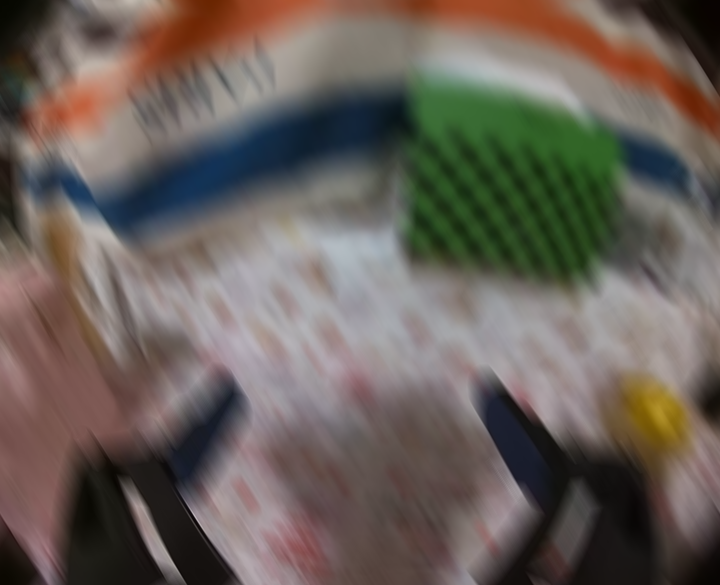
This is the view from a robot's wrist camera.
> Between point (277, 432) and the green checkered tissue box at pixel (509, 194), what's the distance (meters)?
0.262 meters
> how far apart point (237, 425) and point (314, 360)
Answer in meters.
0.111 meters
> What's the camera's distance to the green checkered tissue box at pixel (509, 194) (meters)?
0.161 meters
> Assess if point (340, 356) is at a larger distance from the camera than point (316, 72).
Yes
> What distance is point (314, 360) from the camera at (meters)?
0.294 meters
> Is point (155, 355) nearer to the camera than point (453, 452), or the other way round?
Point (453, 452)
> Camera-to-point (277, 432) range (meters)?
0.213 meters
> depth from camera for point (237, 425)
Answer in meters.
0.215 meters
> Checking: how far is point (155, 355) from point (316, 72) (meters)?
0.408 meters
